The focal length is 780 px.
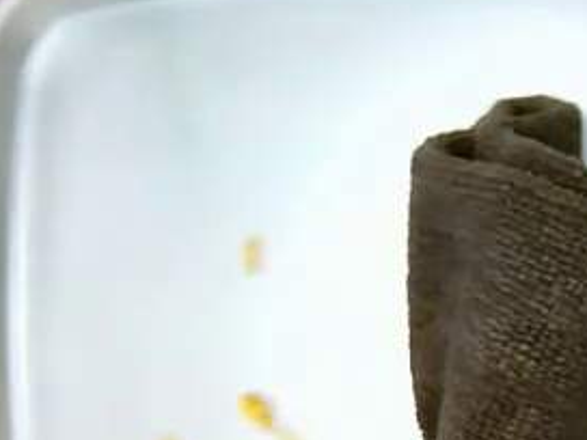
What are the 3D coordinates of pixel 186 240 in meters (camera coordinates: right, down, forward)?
(-0.044, 0.008, 0.322)

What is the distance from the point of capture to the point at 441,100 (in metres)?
0.277

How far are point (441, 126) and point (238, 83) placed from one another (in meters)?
0.087

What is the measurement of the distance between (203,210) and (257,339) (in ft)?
0.186

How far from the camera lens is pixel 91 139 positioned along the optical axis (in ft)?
1.135

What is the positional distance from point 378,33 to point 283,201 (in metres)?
0.073

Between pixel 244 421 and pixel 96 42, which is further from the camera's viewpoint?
pixel 96 42

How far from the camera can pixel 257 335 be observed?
30.6 centimetres

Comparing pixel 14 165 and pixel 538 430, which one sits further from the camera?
pixel 14 165

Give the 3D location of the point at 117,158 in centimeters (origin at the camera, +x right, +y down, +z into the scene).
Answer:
(-7.7, -2.7, 33.9)

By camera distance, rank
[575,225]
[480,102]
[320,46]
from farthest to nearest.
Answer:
1. [320,46]
2. [480,102]
3. [575,225]

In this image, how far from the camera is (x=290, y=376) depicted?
29.9cm

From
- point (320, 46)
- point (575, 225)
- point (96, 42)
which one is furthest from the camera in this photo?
point (96, 42)

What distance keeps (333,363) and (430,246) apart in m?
0.172

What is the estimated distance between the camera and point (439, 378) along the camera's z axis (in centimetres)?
12.5

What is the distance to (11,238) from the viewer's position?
358mm

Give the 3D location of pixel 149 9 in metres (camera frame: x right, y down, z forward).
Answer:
(-0.065, -0.092, 0.336)

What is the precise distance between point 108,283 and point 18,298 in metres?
0.055

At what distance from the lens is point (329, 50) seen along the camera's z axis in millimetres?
298

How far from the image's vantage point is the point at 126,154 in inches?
13.28

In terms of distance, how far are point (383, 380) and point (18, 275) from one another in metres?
0.183

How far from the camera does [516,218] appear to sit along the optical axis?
0.357ft

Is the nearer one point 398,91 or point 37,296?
point 398,91
